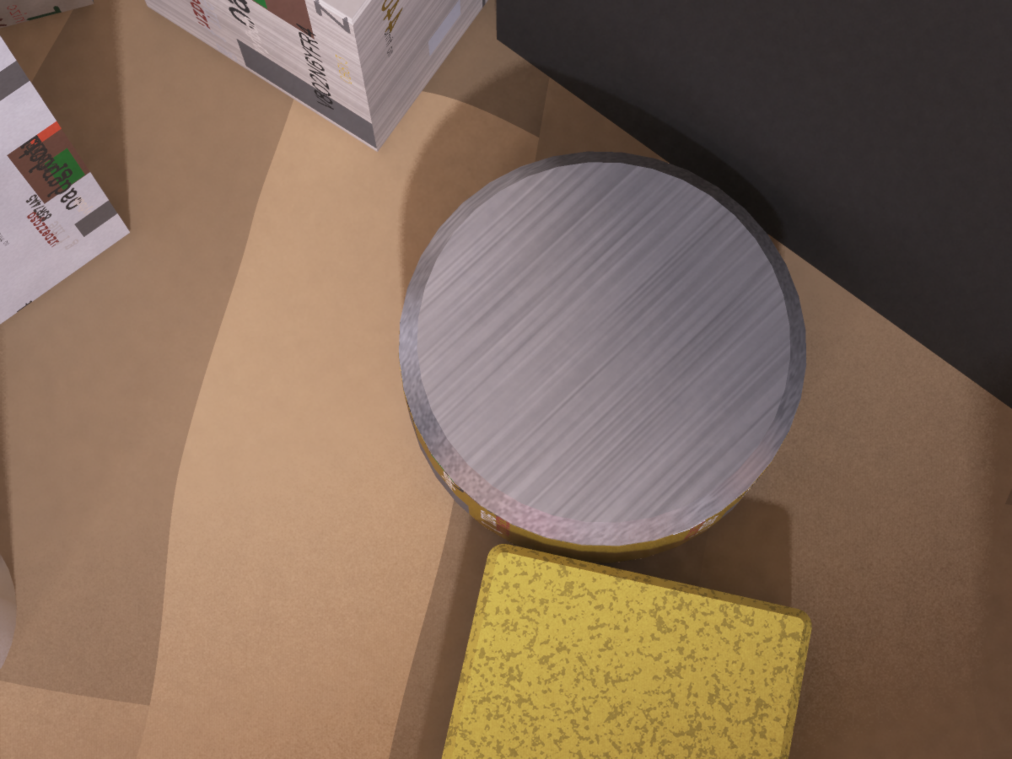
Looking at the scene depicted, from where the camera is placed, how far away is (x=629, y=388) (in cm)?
34.7

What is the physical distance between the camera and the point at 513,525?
13.58 inches

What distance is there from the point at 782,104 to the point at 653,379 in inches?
2.40

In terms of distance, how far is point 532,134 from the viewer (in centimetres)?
39.7

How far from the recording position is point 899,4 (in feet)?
0.897

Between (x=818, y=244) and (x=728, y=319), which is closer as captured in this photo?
(x=728, y=319)

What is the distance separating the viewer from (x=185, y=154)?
0.396 m

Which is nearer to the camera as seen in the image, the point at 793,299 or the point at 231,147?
the point at 793,299

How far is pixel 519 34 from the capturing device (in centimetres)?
39.1

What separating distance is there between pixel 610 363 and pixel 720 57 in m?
0.065

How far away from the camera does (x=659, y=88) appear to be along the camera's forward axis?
0.364 metres

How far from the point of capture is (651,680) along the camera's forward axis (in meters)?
0.341

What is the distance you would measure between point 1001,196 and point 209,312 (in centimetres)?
17.8

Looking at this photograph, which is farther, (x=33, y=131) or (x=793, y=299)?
(x=793, y=299)

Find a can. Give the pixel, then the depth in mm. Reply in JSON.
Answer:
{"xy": [600, 355], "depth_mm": 348}

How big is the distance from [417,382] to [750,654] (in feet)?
0.286

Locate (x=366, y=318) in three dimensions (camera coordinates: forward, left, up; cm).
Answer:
(38.7, 3.2, 1.4)

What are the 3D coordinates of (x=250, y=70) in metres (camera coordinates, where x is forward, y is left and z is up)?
(0.399, 0.060, 0.073)
